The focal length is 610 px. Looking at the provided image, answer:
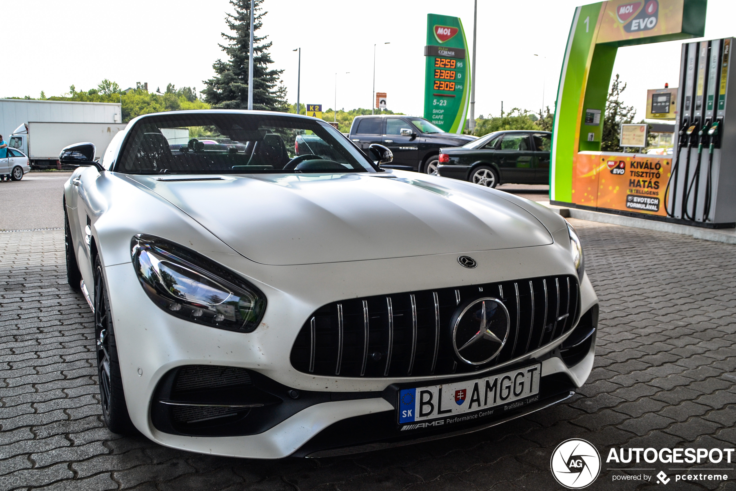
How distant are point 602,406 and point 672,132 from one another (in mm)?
12583

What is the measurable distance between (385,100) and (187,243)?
3127cm

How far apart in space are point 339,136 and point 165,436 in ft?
8.48

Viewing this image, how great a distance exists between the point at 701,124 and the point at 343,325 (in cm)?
842

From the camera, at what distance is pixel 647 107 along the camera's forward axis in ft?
37.1

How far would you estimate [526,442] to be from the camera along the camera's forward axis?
251 centimetres

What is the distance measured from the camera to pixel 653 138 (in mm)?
14609

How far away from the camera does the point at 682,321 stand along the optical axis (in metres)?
4.41

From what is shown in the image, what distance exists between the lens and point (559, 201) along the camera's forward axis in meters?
11.4

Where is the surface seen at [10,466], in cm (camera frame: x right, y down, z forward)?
(-132, 81, 224)

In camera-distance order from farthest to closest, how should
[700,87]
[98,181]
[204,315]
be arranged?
[700,87] > [98,181] > [204,315]

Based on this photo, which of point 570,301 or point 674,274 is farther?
point 674,274

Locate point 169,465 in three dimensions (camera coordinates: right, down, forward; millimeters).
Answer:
(-748, 826, 2285)

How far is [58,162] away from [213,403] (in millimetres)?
1947

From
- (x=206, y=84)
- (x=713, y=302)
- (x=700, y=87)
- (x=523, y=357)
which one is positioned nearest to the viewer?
(x=523, y=357)

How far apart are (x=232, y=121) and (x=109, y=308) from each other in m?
1.78

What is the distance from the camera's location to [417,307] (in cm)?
202

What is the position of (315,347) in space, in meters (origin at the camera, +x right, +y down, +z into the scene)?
(-0.17, 0.32, 1.91)

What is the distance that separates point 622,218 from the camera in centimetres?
992

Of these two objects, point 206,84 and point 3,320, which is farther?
point 206,84

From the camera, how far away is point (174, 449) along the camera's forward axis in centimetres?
228

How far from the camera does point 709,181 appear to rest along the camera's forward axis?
27.9ft

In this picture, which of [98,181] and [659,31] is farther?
[659,31]
